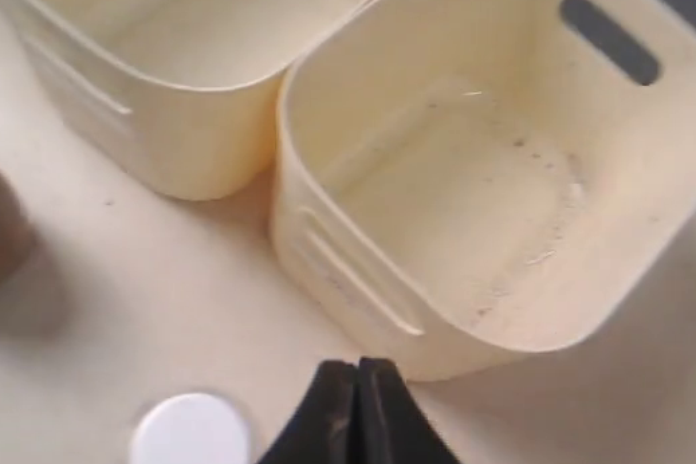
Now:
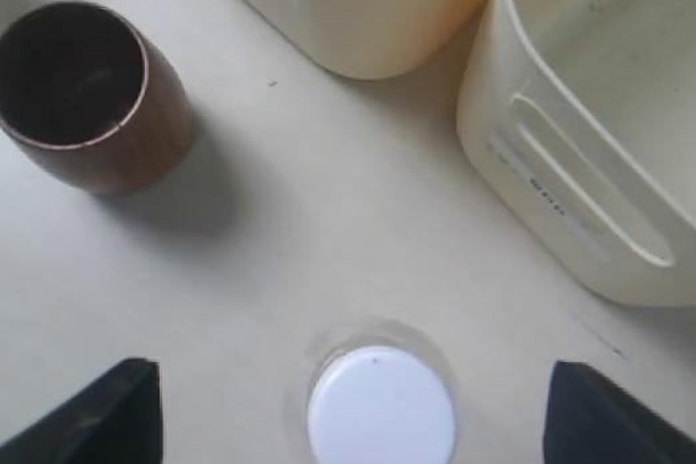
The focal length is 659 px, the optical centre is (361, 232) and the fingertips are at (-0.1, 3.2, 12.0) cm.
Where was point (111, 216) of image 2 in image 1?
out of view
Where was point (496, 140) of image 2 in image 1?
[296, 246]
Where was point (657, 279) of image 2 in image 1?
[424, 349]
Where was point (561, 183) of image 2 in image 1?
[344, 277]
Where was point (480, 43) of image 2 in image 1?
[277, 171]
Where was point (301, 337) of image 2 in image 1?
[127, 408]
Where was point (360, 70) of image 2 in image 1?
[186, 193]
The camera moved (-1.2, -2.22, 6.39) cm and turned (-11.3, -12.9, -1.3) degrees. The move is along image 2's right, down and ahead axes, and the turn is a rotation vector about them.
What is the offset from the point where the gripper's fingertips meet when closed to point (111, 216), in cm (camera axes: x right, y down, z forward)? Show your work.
Same point in image 1: out of view, so can't triangulate
Estimated depth ≈ 33.3 cm
Right of the camera = (x - centre x) · depth / focal length = (111 - 361) · 33.3 / 659 = -12.6 cm
Down from the camera = (y - centre y) · depth / focal length = (216 - 232) · 33.3 / 659 = -0.8 cm
Offset = (right, down, depth) - fingertips = (-12.6, -0.8, 33.3) - (-0.1, 3.2, 12.0) = (-12.5, -4.0, 21.3) cm
Would the fingertips close on that exact spot? no
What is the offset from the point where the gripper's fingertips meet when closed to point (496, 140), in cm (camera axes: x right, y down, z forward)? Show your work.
Same point in image 1: (296, 246)
Lens distortion: small
With the camera's turn undone = (296, 246) rotated by (11.3, 12.9, 1.3) degrees = (447, 114)
Shift in x = 447 - 496 = -49 px
Pixels from centre = 447 - 361 = 86 px
Depth = (focal length · move right - pixels from centre · move ahead) / shift = (659 · (-1.2) - 86 · 6.39) / (-49) = (-790.8 - 549.54) / (-49) = -1340.34 / (-49) = 27.4 cm
Right of the camera = (x - centre x) · depth / focal length = (496 - 361) · 27.4 / 659 = 5.6 cm
Down from the camera = (y - centre y) · depth / focal length = (140 - 232) · 27.4 / 659 = -3.8 cm
Offset = (right, down, depth) - fingertips = (5.6, -3.8, 27.4) - (-0.1, 3.2, 12.0) = (5.7, -7.0, 15.4) cm
Would the fingertips close on that exact spot? no
